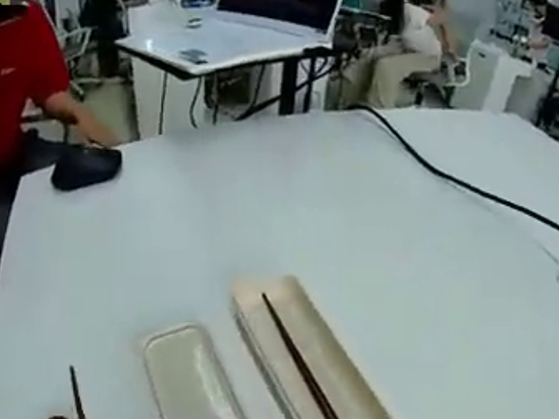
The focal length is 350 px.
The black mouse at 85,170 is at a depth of 39 centimetres.
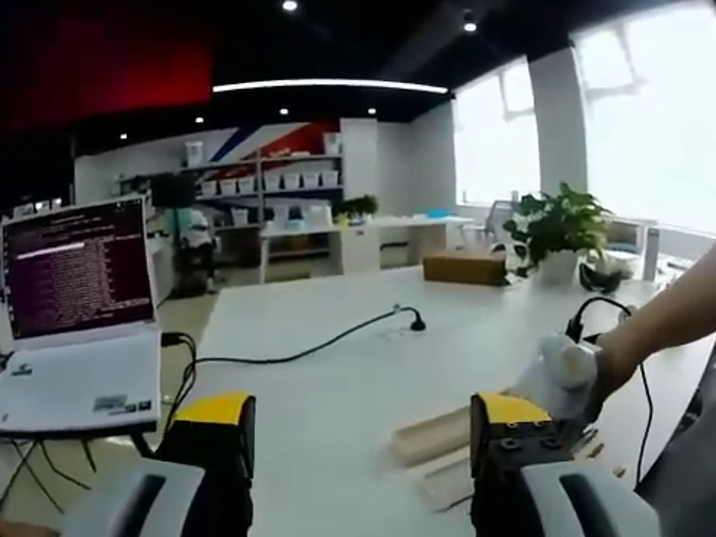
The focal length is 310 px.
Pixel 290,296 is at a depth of 105 centimetres.
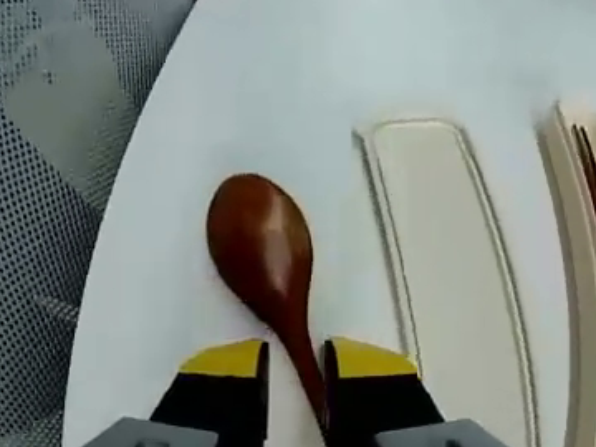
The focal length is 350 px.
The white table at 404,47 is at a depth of 20 centimetres.
